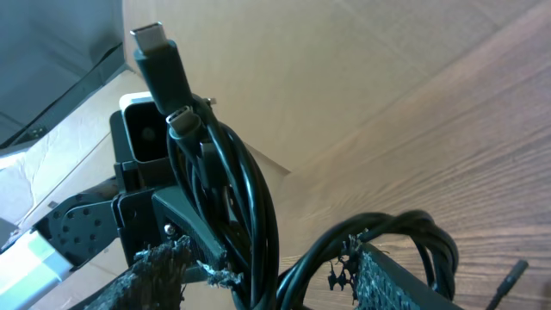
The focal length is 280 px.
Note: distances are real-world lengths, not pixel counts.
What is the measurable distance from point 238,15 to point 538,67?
0.57 m

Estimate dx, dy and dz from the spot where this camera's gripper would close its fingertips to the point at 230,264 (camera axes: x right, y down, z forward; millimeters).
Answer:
(-19, 15, 31)

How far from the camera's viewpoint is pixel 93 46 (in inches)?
132.49

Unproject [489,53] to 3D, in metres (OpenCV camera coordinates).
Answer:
(0.367, -0.169, 0.470)

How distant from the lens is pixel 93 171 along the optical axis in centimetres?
89.8

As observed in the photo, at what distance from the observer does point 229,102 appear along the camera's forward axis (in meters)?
0.95

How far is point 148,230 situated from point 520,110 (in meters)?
0.45

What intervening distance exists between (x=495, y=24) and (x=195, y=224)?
60.0cm

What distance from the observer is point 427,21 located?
20.44 inches

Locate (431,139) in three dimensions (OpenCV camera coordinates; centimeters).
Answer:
(27.6, -2.5, 48.4)

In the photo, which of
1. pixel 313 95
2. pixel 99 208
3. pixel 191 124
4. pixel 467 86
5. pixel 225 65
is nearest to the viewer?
pixel 191 124

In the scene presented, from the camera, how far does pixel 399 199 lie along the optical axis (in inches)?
18.68

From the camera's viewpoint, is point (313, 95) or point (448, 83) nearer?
point (448, 83)

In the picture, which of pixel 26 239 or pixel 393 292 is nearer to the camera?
pixel 393 292

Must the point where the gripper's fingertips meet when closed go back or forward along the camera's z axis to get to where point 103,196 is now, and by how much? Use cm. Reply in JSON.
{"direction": "forward", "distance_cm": 16.4}

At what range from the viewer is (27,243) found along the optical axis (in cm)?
25.0

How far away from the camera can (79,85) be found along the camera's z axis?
10.647 ft

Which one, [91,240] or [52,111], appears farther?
[52,111]

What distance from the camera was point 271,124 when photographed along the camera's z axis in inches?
37.73

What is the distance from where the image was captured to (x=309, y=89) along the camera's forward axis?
76.2cm

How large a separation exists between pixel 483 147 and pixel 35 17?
3.97 m

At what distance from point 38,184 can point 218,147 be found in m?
0.99

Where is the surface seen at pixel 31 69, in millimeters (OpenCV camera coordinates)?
(-2640, -917, 3024)

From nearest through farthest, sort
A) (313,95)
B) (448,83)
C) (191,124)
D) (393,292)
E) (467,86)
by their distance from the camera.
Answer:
(393,292) → (191,124) → (467,86) → (448,83) → (313,95)

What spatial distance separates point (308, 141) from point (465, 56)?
1.666 ft

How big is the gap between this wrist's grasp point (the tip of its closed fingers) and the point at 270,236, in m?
0.01

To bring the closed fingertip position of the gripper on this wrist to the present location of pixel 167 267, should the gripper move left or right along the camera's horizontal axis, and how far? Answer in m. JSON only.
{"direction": "left", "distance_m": 0.029}
